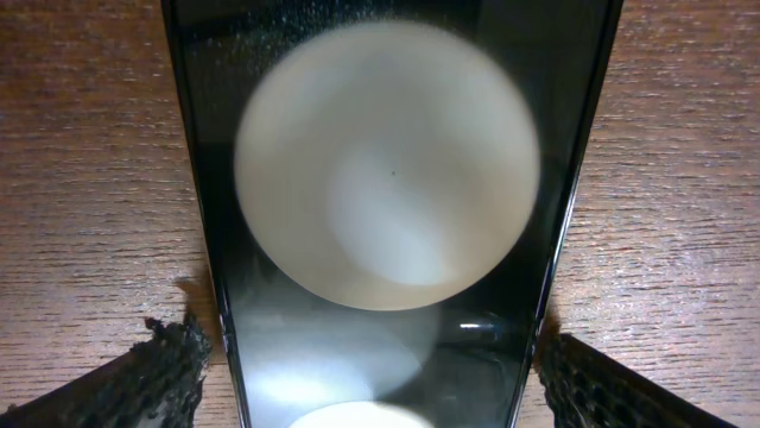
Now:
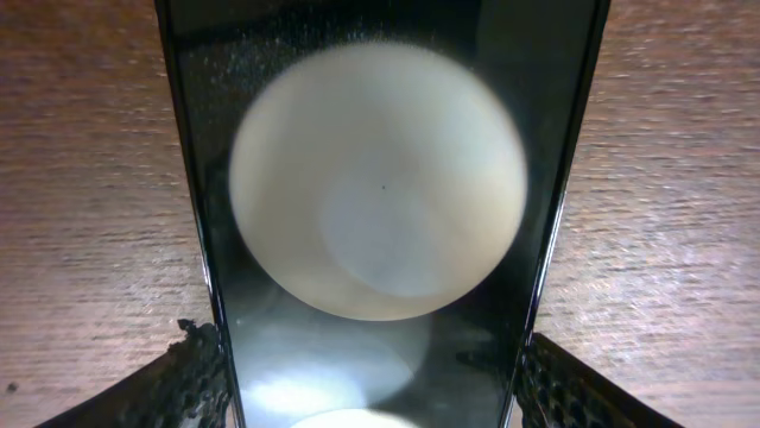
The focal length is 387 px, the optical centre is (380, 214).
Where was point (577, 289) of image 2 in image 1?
[600, 308]
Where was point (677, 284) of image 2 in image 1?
[702, 304]
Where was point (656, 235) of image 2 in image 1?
[681, 254]
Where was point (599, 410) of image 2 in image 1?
on the gripper
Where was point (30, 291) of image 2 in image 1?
[37, 309]
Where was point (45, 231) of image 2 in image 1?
[56, 246]
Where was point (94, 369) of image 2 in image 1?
hidden
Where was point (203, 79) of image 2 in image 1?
moved
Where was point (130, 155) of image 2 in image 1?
[148, 169]
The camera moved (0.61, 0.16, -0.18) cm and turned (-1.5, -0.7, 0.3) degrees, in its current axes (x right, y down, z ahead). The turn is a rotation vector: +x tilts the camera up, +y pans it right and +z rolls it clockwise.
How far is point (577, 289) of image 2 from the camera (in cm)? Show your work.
Match in image 1: (600, 308)
Lens distortion: small
Corrected for the turn = (600, 308) rotated by (1.5, 0.7, -0.3) degrees = (605, 297)
Disparity in x = 605 - 577 = 28 px
Pixels from centre = 605 - 380 = 225 px
Depth = (focal length × move right - pixels from centre × move ahead) / disparity = (387 × 0.61 - 225 × (-0.18)) / 28 = (236.07 - (-40.5)) / 28 = 276.57 / 28 = 9.9 cm
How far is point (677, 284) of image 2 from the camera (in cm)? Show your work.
Match in image 1: (702, 304)
Lens distortion: small
Corrected for the turn = (702, 304) rotated by (1.5, 0.7, -0.3) degrees = (709, 293)
Disparity in x = 709 - 677 = 32 px
Pixels from centre = 709 - 380 = 329 px
Depth = (focal length × move right - pixels from centre × move ahead) / disparity = (387 × 0.61 - 329 × (-0.18)) / 32 = (236.07 - (-59.22)) / 32 = 295.29 / 32 = 9.2 cm
